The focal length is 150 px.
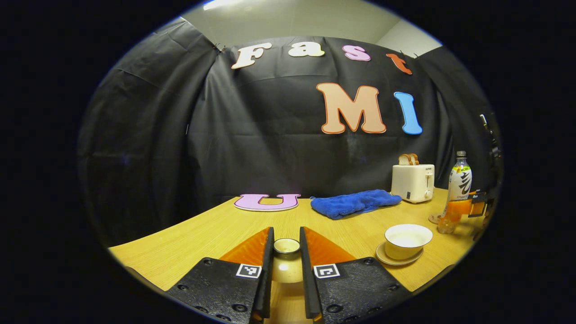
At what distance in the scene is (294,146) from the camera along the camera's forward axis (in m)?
0.769

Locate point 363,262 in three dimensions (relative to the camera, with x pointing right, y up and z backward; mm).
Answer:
(44, -66, -57)

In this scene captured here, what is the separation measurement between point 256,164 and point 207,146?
0.322m

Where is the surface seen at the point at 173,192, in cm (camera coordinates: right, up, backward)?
(-62.6, -17.6, -58.6)

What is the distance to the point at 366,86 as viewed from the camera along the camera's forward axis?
0.641 metres

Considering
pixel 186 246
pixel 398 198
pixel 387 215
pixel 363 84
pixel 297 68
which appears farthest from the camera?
pixel 297 68

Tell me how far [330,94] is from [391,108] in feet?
1.283

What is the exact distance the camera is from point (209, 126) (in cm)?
75.7

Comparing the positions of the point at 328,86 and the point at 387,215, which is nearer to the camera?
the point at 387,215

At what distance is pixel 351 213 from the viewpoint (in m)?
0.441

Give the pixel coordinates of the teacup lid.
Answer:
(286, 246)

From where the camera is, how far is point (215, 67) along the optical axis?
778 mm

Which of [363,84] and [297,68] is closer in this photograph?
[363,84]

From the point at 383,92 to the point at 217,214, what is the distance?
1.094 meters

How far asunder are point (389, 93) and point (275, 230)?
99.8 centimetres

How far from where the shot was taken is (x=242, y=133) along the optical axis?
796mm

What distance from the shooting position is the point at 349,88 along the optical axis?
0.663 metres

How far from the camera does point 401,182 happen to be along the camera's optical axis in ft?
1.691
